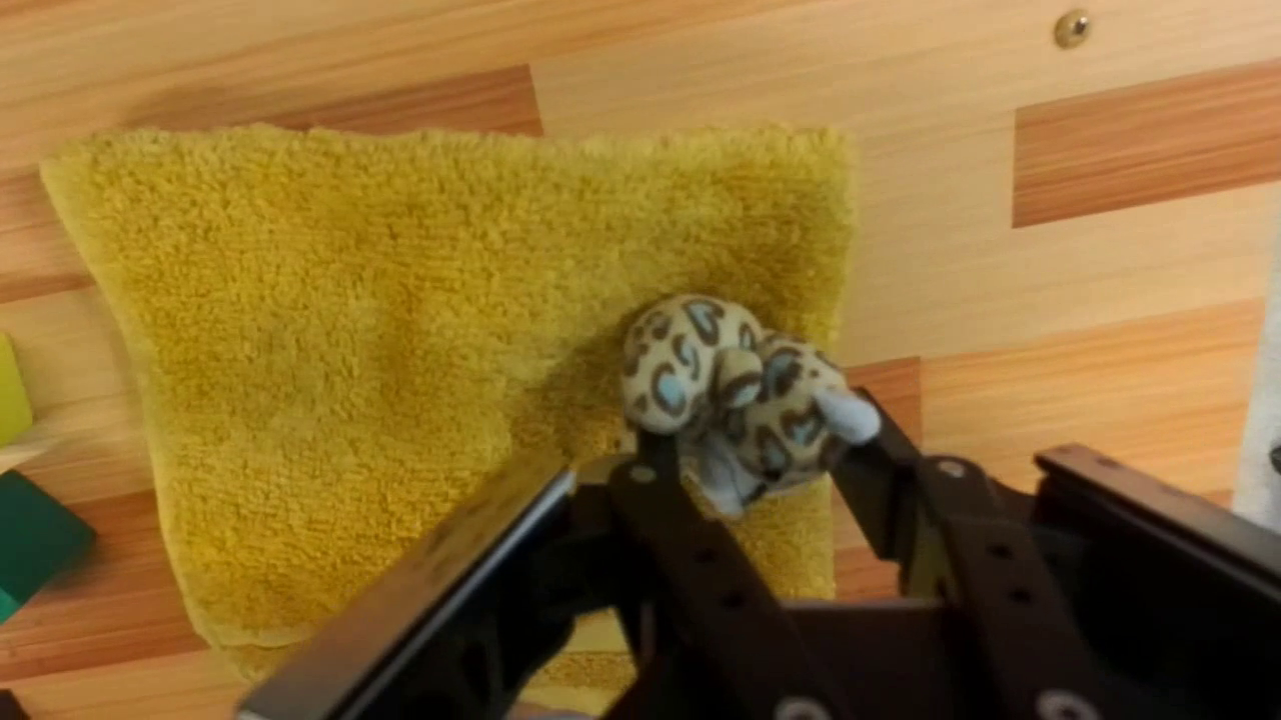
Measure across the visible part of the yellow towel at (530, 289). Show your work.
Physical span ~ 18.8 cm
Opposite edges: (144, 418), (851, 184)
Span in pixels = sqrt((851 - 144)**2 + (418 - 184)**2) = 745 px
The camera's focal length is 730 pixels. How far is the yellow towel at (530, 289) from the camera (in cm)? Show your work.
Distance from the camera = focal length * physical span / span in pixels = 730 * 18.8 / 745 = 18.4 cm
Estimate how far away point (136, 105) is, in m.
0.167
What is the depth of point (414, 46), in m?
0.163
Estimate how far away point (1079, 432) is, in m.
0.197
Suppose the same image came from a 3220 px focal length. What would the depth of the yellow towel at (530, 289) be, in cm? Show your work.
Distance from the camera = focal length * physical span / span in pixels = 3220 * 18.8 / 745 = 81.3 cm
